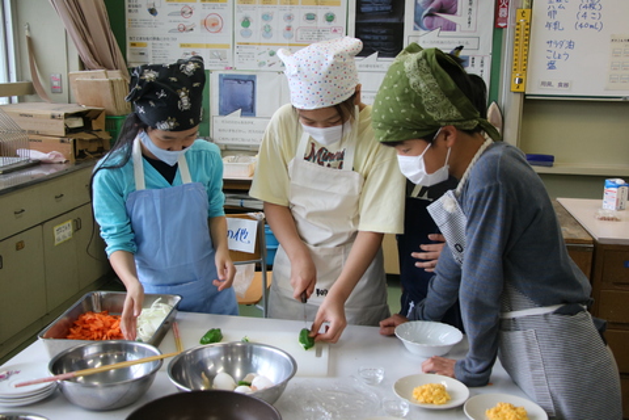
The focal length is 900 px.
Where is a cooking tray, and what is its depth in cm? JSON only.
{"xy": [100, 306], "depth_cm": 207.7}
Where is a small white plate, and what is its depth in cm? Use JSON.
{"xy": [431, 378], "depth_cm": 181.1}
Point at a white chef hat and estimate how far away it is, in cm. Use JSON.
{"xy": [323, 72], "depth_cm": 198.7}
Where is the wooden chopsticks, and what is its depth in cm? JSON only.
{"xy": [96, 369], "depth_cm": 173.9}
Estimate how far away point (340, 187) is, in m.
2.14
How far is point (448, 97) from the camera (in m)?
1.71
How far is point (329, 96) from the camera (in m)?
2.01
